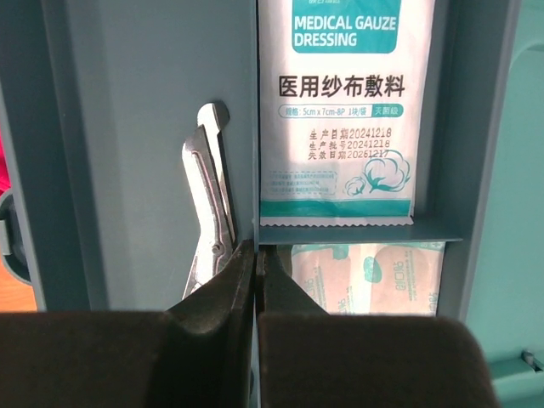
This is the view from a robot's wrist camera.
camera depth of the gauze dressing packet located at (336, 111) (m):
0.136
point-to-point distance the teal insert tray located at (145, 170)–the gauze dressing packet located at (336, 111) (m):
0.077
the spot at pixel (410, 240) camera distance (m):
0.136
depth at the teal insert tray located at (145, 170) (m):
0.145
